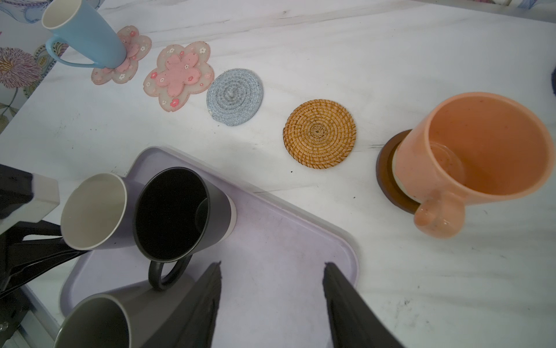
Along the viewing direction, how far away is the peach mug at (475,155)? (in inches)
I'd say 8.5 inches.
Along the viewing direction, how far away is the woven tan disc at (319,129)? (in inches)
I'd say 11.8 inches.
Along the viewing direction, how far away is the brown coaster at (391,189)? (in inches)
I'd say 9.9 inches.
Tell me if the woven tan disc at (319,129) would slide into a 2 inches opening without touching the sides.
No
